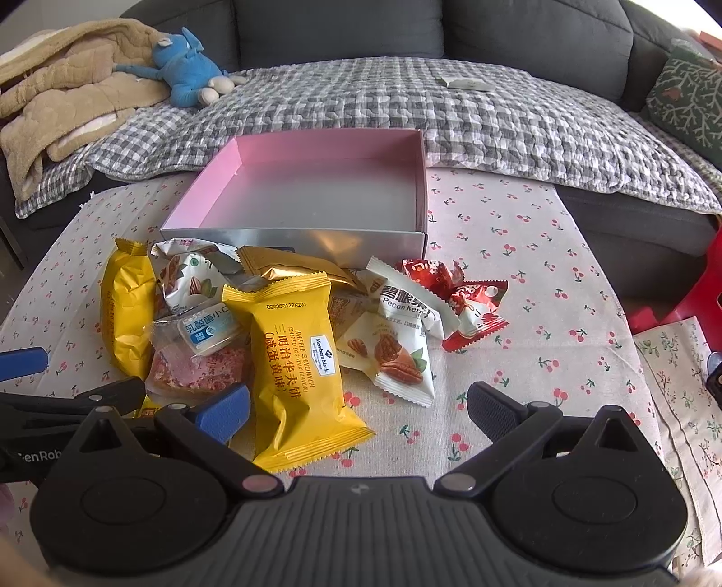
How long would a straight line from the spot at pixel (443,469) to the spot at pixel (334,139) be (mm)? 379 mm
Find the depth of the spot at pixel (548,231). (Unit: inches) 12.7 in
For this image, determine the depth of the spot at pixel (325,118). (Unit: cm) 41.5 cm
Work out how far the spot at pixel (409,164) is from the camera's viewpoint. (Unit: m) 0.390 m
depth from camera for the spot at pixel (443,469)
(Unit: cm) 18.4 cm
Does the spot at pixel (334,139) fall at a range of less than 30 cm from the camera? no
